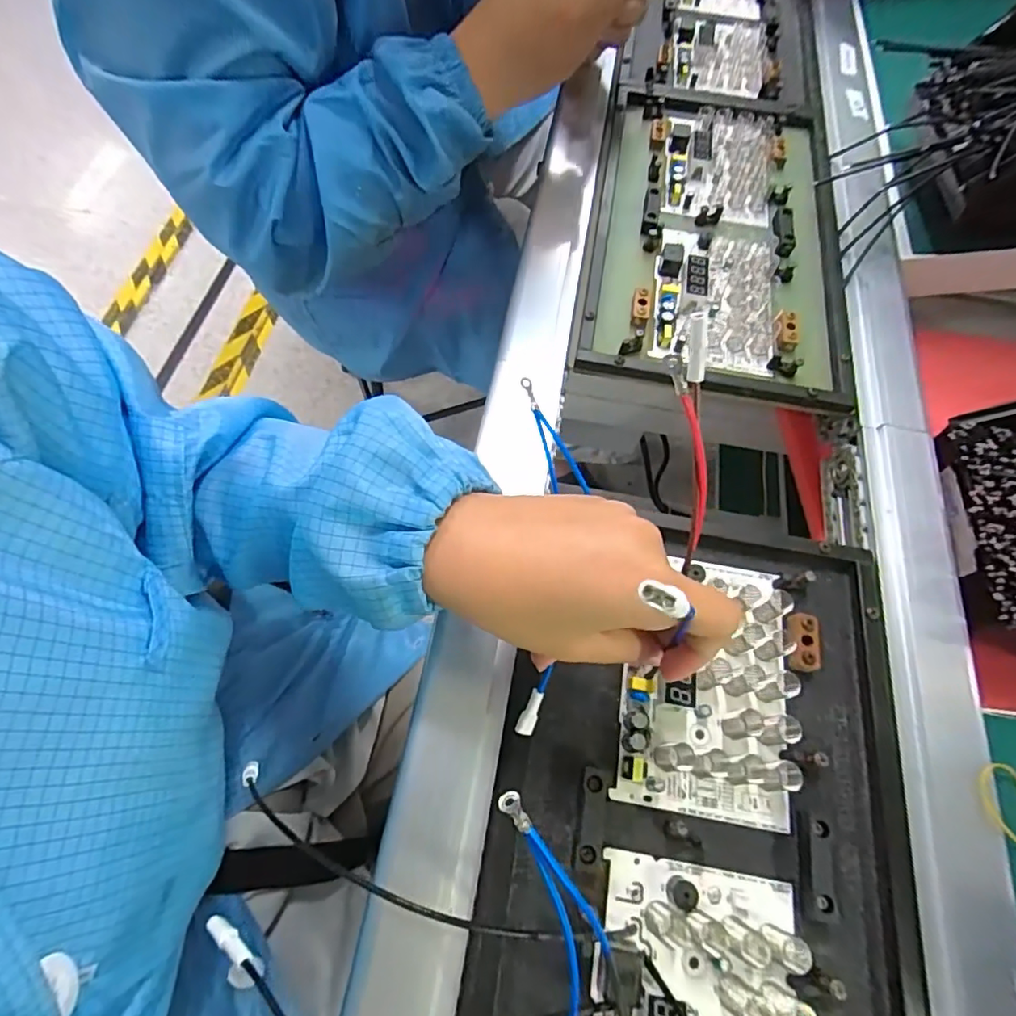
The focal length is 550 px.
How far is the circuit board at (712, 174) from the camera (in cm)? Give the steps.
Endpoints: (665, 168), (775, 168)
Actual size ≈ 9.9 cm
Apparent size = 775 − 665 = 110 px
Depth = focal length × actual size / apparent size = 550 × 9.9 / 110 = 49.5 cm
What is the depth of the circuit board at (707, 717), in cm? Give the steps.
Endpoints: (707, 562), (707, 820)
Actual size ≈ 14.1 cm
Apparent size = 820 − 562 = 258 px
Depth = focal length × actual size / apparent size = 550 × 14.1 / 258 = 30.1 cm
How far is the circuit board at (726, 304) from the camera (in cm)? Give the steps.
Endpoints: (715, 234), (715, 369)
Actual size ≈ 10.4 cm
Apparent size = 369 − 234 = 135 px
Depth = focal length × actual size / apparent size = 550 × 10.4 / 135 = 42.4 cm
